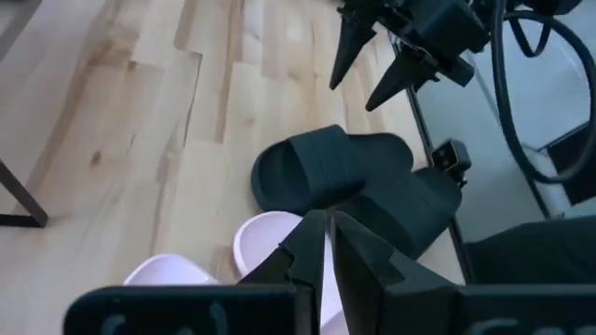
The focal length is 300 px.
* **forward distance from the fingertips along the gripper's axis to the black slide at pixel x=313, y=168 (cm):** 21.9
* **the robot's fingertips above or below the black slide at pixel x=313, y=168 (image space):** below
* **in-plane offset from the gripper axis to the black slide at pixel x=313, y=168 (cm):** right: 0.3; down: 5.7
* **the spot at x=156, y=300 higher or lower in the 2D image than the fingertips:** lower
